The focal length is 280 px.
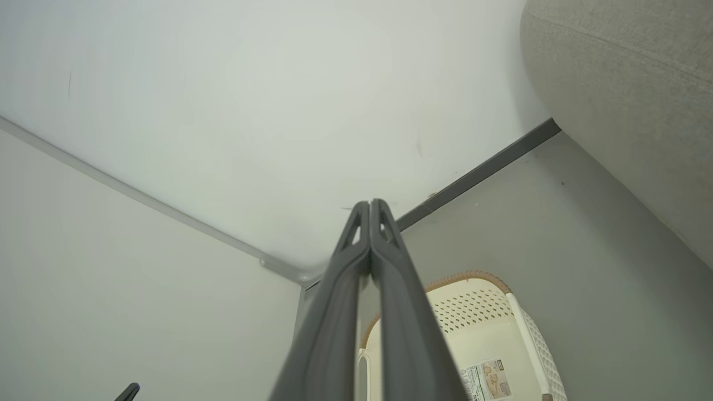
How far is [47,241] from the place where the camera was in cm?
54.1

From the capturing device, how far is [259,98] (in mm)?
552

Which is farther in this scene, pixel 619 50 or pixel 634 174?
pixel 634 174

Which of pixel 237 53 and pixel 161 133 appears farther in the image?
pixel 161 133

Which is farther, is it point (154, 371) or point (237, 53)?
point (154, 371)

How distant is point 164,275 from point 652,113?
34.79 inches

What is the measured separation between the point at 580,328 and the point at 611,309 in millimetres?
50

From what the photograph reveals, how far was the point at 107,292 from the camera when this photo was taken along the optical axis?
574 millimetres

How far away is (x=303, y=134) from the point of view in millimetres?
609

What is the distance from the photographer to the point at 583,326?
0.40 meters

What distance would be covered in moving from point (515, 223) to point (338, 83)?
457 millimetres

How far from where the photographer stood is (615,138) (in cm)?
27.6

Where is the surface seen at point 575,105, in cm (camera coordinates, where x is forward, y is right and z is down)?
(32.6, 26.6, -11.5)

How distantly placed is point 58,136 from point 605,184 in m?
1.14

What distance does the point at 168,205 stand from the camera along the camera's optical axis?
76.9 cm

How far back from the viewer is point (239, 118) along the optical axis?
0.59 metres

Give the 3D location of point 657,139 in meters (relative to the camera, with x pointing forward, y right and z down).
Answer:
(0.211, 0.245, -0.050)

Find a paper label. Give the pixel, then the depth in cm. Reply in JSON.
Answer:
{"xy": [487, 379], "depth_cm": 45.6}
